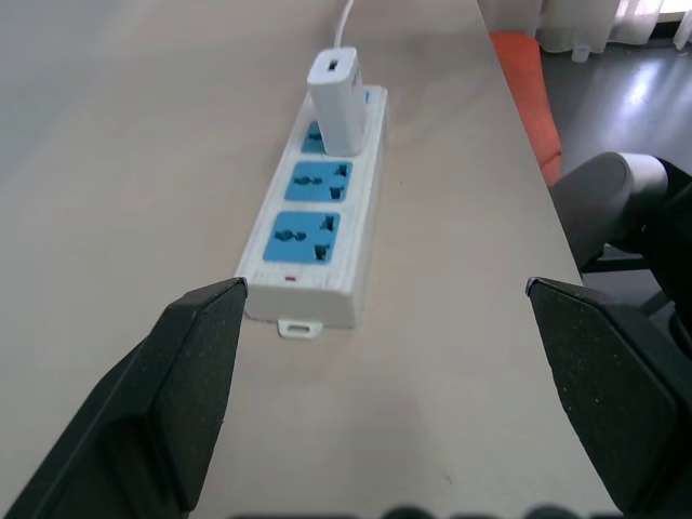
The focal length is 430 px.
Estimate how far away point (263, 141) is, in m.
0.308
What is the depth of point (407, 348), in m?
0.197
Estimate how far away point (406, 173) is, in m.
0.272
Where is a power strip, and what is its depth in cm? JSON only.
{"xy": [304, 264], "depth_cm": 20.0}
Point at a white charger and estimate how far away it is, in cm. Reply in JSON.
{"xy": [335, 81], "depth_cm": 21.3}
